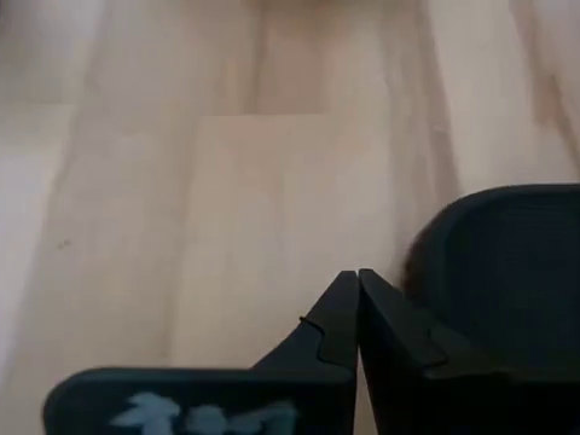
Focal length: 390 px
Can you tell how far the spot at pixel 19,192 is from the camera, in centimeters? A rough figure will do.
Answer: The spot at pixel 19,192 sits about 14 centimeters away.
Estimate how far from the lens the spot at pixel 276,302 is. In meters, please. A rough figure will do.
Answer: I'd estimate 0.12 meters.
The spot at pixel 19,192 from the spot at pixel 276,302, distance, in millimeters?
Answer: That's roughly 98 millimeters.
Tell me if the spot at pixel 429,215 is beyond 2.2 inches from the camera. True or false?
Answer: True
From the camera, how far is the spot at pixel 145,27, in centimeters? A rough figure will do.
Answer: Around 17 centimeters.
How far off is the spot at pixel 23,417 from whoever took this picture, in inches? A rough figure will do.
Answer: 5 inches from the camera.
